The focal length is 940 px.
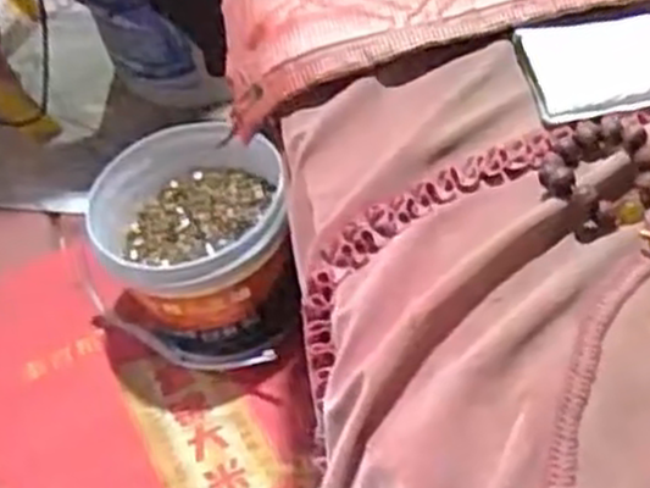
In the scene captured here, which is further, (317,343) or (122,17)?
(122,17)

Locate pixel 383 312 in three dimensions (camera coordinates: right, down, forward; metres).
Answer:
(0.035, 0.040, 0.548)

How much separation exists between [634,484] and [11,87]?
3.431 feet

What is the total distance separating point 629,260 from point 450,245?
0.360 ft

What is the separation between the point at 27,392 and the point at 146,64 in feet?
1.550

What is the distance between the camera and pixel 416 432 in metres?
0.497

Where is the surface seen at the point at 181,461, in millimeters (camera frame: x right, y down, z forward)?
(-143, 227, 1041)

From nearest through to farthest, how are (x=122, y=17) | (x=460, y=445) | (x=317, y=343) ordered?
1. (x=460, y=445)
2. (x=317, y=343)
3. (x=122, y=17)

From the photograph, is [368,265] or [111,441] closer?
[368,265]

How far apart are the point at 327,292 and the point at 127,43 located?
0.838 m

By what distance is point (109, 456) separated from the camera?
105.7cm

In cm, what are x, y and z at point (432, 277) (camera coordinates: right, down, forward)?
(6.4, 2.0, 55.5)

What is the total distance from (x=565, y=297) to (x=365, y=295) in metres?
0.118

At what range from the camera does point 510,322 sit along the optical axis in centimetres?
53.1

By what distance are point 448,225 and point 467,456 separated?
0.161 meters

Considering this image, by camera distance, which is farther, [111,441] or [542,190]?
[111,441]

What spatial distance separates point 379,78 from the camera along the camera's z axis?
26.53 inches

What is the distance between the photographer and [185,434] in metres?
1.058

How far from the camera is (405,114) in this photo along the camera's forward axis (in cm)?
65.1

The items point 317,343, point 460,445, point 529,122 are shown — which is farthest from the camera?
point 529,122

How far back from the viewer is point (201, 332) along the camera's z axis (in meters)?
1.076

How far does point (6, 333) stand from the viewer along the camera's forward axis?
1.170 meters

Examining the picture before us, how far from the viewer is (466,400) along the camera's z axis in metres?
0.501
